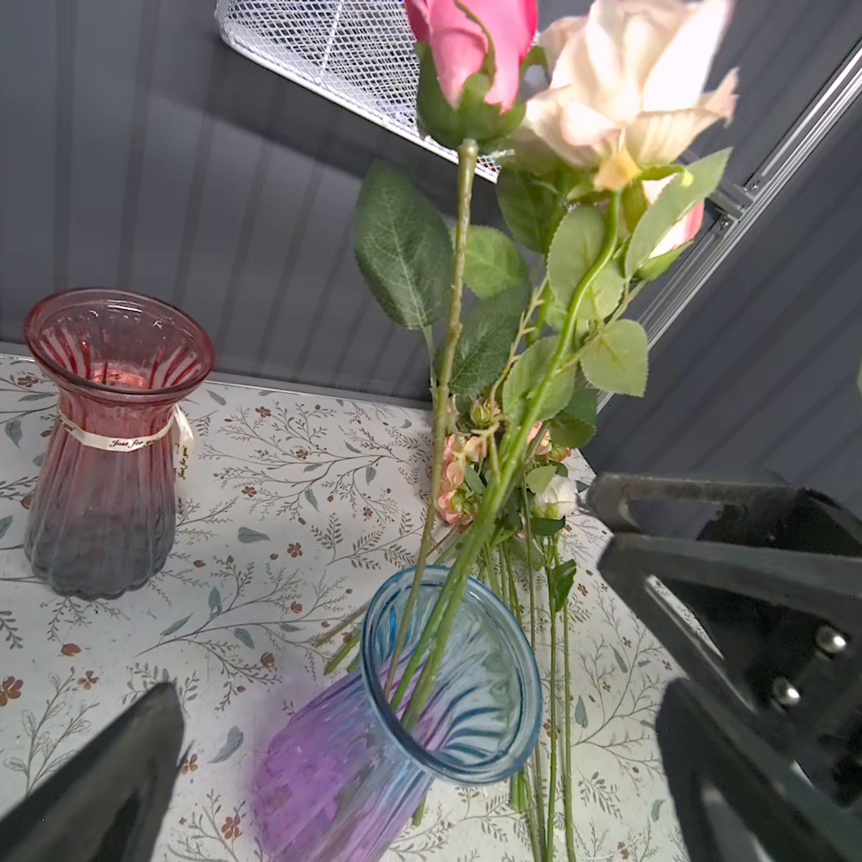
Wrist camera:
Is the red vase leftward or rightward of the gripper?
left
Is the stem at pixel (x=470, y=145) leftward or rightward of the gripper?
right
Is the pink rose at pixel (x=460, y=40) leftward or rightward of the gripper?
right
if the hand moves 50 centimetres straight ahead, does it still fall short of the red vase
No
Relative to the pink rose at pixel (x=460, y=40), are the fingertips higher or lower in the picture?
Lower
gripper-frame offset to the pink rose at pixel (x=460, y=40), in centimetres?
1.6 right, 12.6 up and 14.6 forward
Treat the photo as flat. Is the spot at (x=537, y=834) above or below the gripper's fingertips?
Below
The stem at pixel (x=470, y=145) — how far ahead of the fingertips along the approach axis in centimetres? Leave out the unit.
14.9
